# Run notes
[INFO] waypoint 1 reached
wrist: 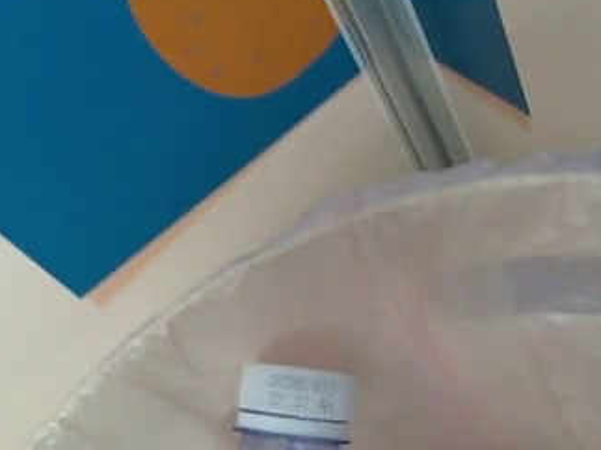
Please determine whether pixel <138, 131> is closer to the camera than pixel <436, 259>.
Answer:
No.
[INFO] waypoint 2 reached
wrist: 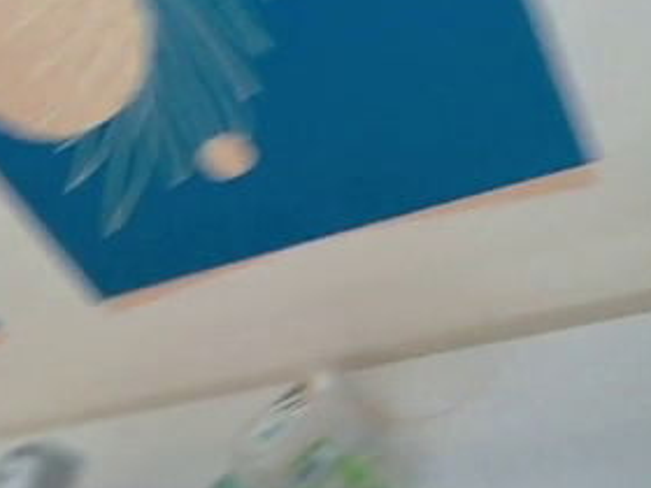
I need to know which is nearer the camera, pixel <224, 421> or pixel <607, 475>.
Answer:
Pixel <607, 475>.
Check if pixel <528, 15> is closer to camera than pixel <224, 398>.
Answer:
Yes.
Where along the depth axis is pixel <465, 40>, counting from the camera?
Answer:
0.555 m.
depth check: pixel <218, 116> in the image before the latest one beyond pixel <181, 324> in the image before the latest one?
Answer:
Yes.
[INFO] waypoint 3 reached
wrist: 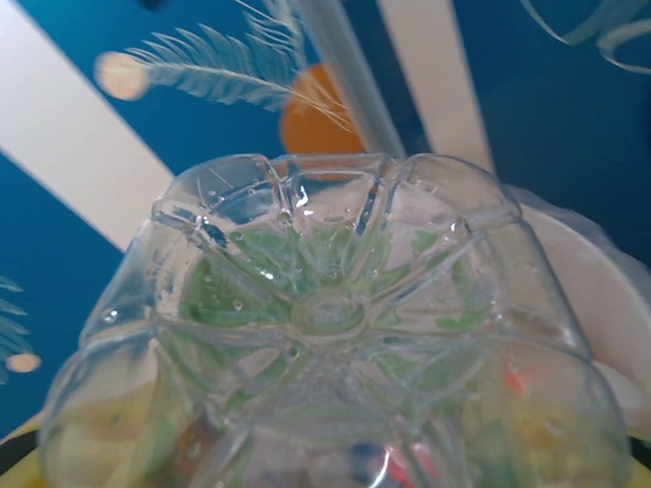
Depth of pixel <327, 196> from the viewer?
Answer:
0.182 m.
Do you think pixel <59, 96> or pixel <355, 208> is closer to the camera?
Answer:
Pixel <355, 208>.
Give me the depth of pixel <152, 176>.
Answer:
0.521 m.
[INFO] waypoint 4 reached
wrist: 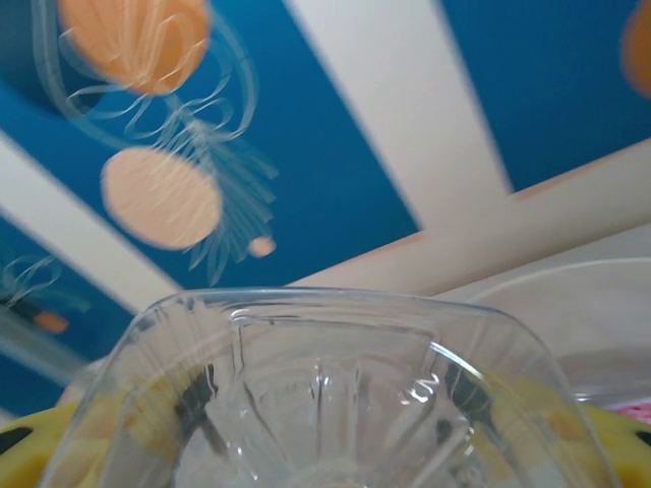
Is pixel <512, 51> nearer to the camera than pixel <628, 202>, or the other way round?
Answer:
Pixel <512, 51>.
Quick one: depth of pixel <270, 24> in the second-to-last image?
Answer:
0.485 m.
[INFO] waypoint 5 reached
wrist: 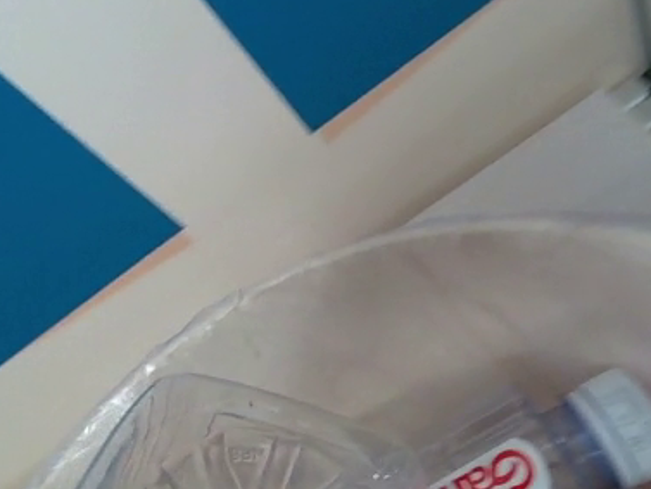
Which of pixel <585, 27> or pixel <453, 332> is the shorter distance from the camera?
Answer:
Pixel <453, 332>.
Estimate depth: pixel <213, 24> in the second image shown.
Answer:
0.579 m.
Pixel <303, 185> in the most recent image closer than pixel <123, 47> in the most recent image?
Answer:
No.
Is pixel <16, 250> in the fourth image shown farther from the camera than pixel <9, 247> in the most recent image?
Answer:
Yes.
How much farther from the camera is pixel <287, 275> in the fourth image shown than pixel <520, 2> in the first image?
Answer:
0.304 m.
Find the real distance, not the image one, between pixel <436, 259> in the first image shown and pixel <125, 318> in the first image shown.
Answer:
0.388 m.
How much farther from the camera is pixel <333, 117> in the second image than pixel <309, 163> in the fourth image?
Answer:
0.088 m.
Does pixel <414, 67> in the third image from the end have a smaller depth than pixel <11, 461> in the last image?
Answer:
Yes.
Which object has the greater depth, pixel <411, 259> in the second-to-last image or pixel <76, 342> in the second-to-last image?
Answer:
Pixel <76, 342> in the second-to-last image.
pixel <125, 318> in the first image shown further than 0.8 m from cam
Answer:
No.
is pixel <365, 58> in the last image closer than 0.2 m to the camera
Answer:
No.
